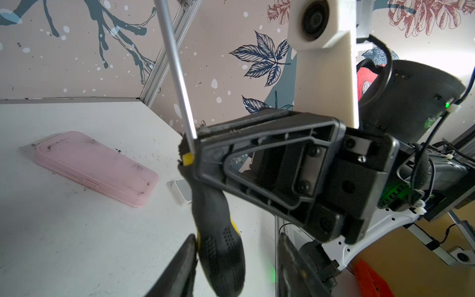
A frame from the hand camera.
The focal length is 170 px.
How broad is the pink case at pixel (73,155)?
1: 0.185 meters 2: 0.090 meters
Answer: 2
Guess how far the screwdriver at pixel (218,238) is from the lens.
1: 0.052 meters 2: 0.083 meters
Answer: 2
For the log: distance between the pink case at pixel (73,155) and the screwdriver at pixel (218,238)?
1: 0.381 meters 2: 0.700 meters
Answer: 1
